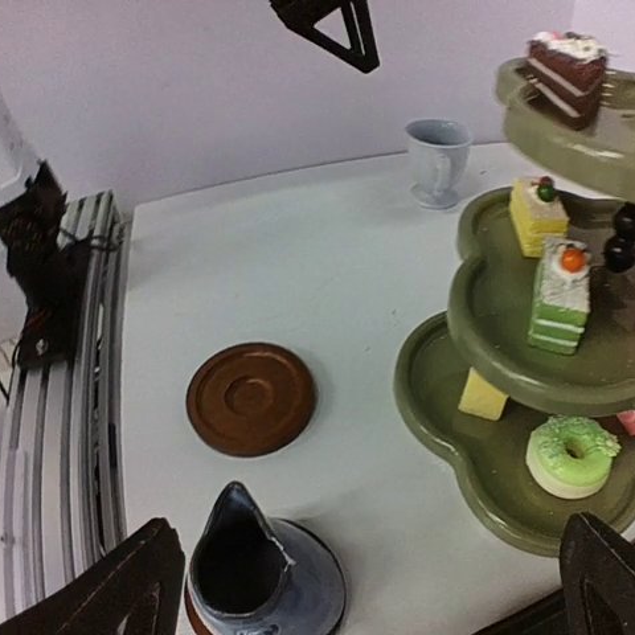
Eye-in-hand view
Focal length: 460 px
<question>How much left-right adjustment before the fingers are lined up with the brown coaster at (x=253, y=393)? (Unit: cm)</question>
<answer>Left 9.8 centimetres.</answer>
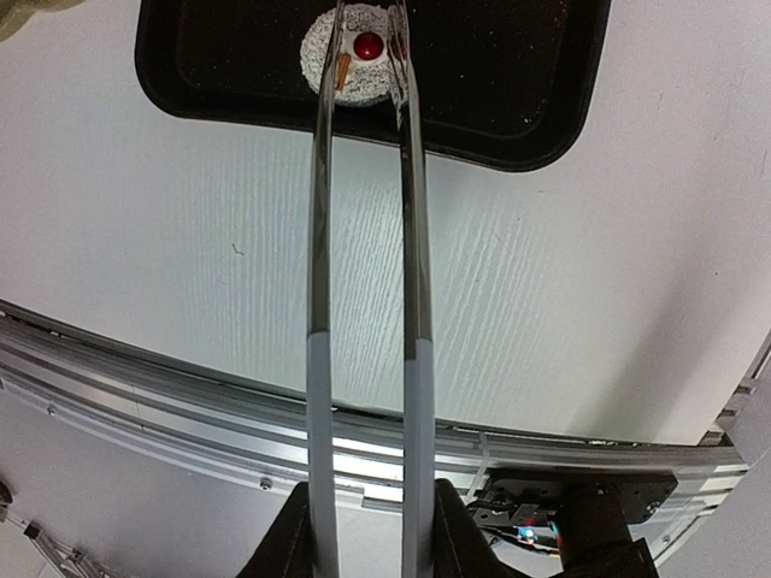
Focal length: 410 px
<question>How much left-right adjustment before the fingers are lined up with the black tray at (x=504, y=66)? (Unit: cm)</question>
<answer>Right 6.9 centimetres.</answer>
